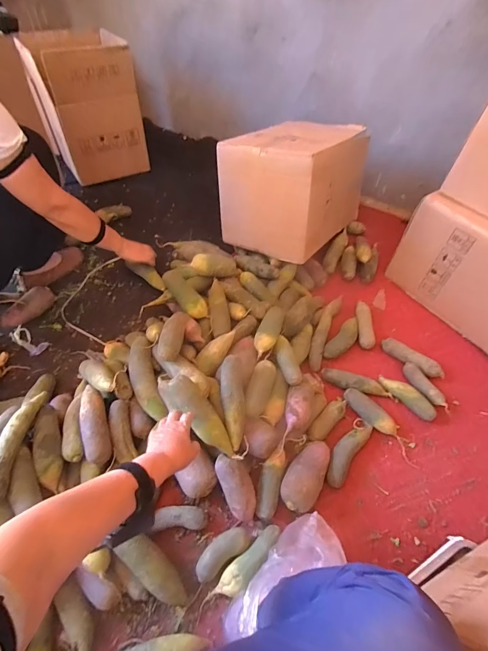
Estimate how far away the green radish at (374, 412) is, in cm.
87.0
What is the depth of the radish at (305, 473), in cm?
76.2
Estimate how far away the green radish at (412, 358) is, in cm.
96.7
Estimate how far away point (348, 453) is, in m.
0.786
